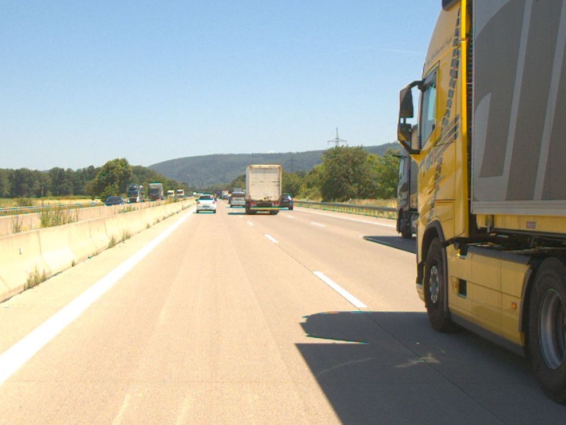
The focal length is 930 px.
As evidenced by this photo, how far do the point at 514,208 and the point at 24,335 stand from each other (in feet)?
17.3

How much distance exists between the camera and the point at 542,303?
7511 millimetres

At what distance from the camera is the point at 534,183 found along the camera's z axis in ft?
25.3

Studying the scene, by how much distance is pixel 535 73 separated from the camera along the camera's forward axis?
7648 mm

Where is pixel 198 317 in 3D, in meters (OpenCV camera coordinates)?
(-1.07, 1.26, 11.65)

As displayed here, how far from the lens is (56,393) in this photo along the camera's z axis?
709cm

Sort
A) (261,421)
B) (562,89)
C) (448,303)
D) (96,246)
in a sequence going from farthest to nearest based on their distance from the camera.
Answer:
(96,246) → (448,303) → (562,89) → (261,421)

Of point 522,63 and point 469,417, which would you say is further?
point 522,63

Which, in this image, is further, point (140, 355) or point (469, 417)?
point (140, 355)

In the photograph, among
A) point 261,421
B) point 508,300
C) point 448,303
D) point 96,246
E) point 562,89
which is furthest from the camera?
point 96,246

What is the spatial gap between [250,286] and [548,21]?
8994 mm

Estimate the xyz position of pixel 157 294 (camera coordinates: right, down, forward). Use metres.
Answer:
(-1.92, 1.19, 14.13)

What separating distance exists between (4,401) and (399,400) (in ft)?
9.66

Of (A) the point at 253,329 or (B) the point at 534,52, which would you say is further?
(A) the point at 253,329

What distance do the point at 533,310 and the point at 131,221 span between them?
96.2ft

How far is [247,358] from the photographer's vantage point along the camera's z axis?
8727mm

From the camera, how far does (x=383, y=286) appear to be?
1574 cm

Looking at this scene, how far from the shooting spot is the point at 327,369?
27.5 ft

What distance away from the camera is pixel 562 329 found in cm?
718

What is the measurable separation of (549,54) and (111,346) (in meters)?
4.96

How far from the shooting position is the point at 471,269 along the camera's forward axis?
9.56 m

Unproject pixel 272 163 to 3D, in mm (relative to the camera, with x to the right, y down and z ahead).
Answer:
(-866, -3643, 72940)

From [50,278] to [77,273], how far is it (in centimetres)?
117
